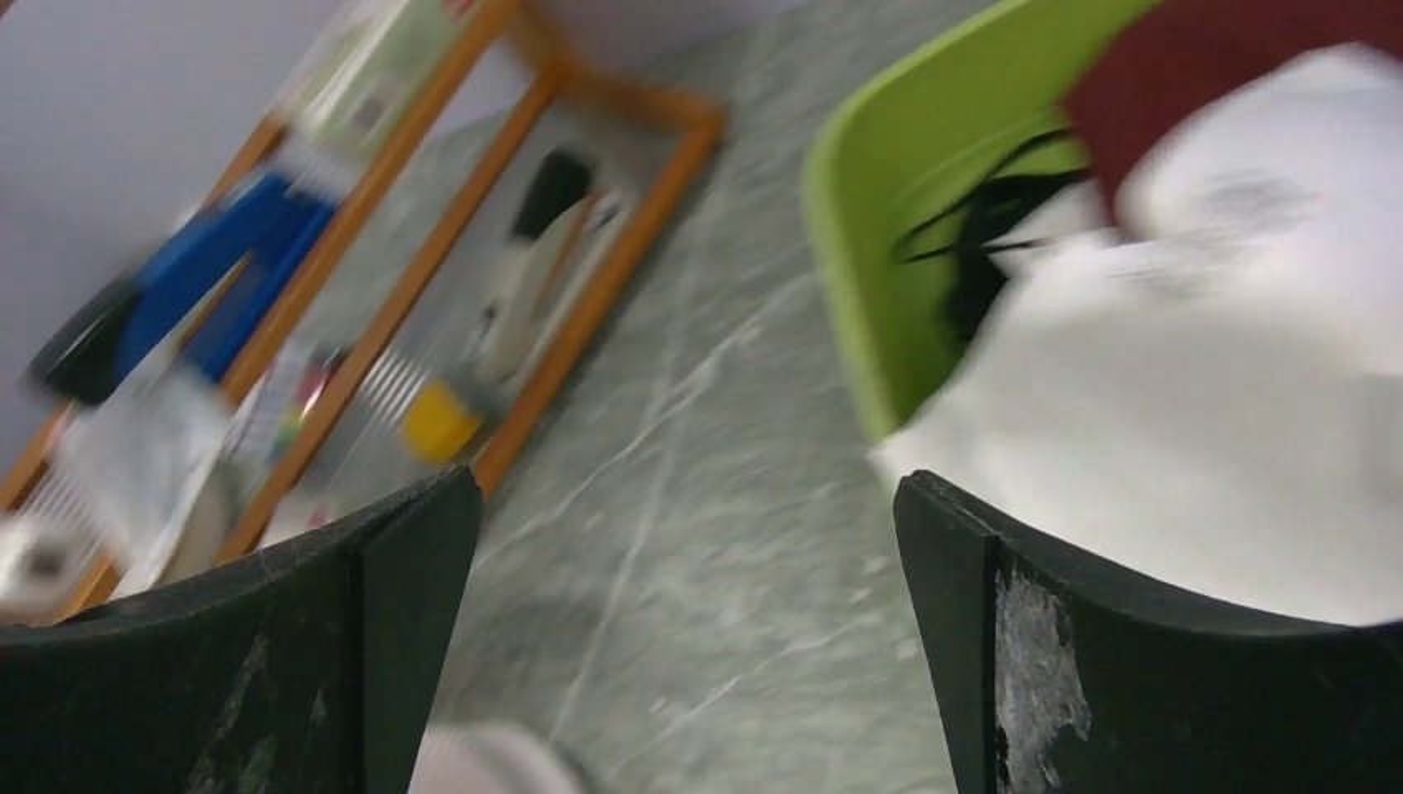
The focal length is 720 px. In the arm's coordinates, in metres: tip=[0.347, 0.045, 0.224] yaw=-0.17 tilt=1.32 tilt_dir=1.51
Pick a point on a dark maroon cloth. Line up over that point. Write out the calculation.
Dark maroon cloth: at (1200, 45)
Going straight down, the gripper lands at: (898, 613)
Offset right in the picture ~ 0.157 m
Offset up in the picture ~ 0.197 m
Picture right, in the arm's axes = (cos(yaw), sin(yaw)) = (cos(-0.17), sin(-0.17)) = (0.986, -0.169)
Picture up, in the arm's axes = (-sin(yaw), cos(yaw)) = (0.169, 0.986)
Move = offset right * picture right + offset up * picture up = 0.157 * (0.986, -0.169) + 0.197 * (0.169, 0.986) = (0.188, 0.168) m
New position = tip + move = (0.347, 0.045) + (0.188, 0.168) = (0.535, 0.213) m
Length of the move = sqrt(0.188**2 + 0.168**2) = 0.252 m
Already lined up (within 0.02 m)? 0.252 >= 0.02, so no
